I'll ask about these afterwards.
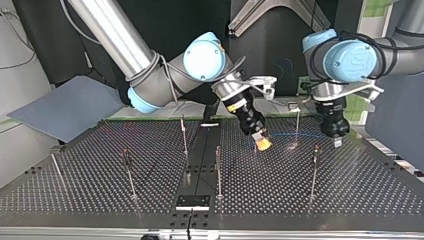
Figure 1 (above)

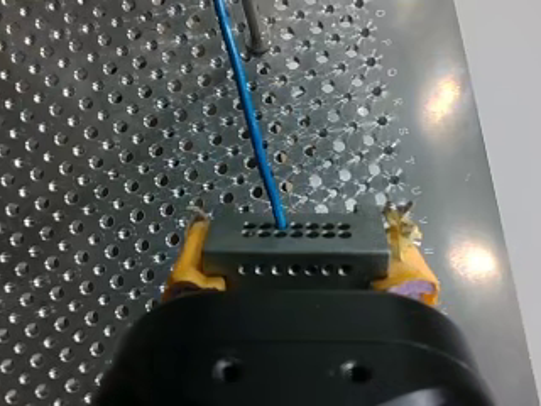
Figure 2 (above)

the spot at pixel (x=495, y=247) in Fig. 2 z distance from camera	12.6 inches
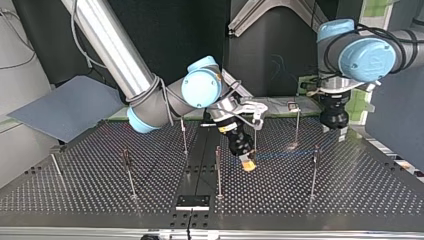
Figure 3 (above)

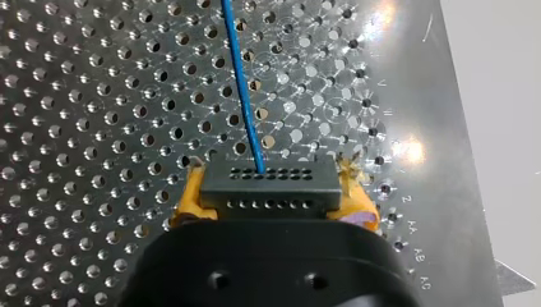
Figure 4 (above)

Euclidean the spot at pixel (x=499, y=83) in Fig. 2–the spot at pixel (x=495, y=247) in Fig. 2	4.3 inches
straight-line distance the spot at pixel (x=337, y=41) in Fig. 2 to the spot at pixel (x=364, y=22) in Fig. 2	0.8 inches
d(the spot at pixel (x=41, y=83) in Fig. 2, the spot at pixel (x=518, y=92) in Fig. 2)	12.4 inches
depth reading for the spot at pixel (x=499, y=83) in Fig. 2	13.0 inches
